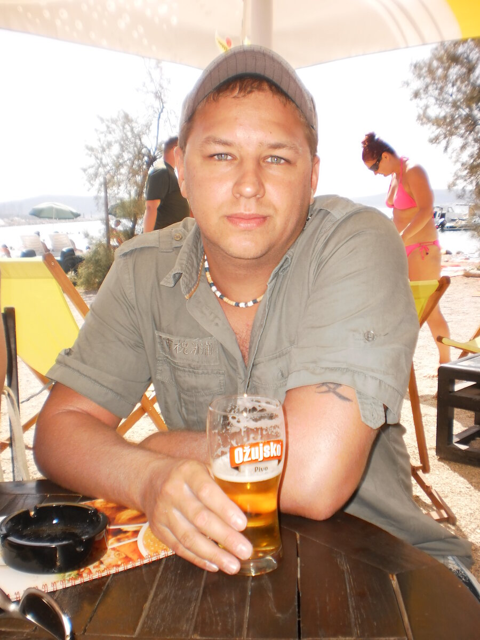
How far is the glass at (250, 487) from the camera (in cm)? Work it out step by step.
Edge pixels: (246, 394), (246, 575)
Actual span ≈ 17.7 cm
Span in pixels = 575 - 394 = 181 px
Focal length ≈ 660 px
Distance = focal length × actual span / span in pixels = 660 × 17.7 / 181 = 64.5 cm
